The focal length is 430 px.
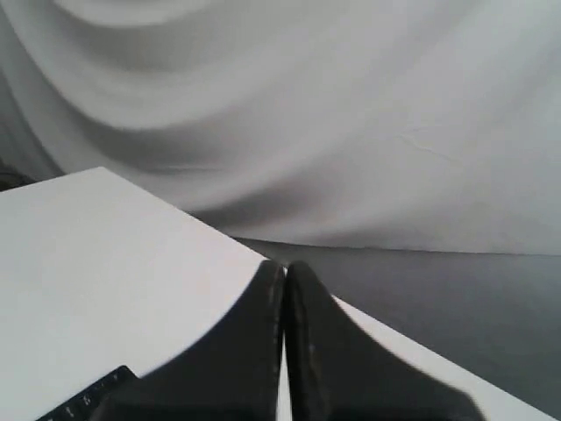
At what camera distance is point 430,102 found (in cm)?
76.7

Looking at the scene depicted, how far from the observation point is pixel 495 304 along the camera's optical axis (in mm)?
800

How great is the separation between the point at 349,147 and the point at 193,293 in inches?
16.78

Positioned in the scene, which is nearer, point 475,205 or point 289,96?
point 475,205

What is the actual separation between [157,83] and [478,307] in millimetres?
872

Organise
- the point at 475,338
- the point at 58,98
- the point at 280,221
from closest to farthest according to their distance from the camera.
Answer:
the point at 475,338 < the point at 280,221 < the point at 58,98

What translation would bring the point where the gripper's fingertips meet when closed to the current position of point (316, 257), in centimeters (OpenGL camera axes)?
(8.6, -11.9, -90.4)

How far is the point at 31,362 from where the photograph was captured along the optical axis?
0.553 metres

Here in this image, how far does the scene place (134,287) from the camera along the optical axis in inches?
27.75

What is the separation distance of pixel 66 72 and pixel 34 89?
0.645 ft

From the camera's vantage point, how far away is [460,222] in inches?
31.33

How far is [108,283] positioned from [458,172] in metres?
0.627

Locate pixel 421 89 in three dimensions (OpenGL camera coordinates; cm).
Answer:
(25.0, 18.4, -76.9)

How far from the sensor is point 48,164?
1.449 metres

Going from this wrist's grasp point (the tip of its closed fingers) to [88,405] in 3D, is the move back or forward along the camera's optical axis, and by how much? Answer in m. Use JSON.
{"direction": "forward", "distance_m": 0.371}

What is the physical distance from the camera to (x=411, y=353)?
643 millimetres

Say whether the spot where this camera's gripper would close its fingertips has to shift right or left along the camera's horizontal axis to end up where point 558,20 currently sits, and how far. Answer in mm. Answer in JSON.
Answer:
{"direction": "right", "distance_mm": 397}

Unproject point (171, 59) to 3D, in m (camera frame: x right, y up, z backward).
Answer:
(-0.254, 0.313, -1.016)

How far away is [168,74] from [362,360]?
3.499 feet

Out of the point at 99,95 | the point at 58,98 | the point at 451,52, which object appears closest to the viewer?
the point at 451,52

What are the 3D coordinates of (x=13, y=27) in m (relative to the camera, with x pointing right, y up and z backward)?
(-0.785, 0.487, -1.283)

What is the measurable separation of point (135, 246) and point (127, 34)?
1.766ft

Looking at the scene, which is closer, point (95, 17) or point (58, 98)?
point (95, 17)

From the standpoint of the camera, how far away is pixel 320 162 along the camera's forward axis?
0.944 metres

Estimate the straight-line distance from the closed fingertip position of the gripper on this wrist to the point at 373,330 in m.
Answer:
0.606

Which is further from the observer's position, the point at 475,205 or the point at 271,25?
the point at 271,25

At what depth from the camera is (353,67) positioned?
2.747 feet
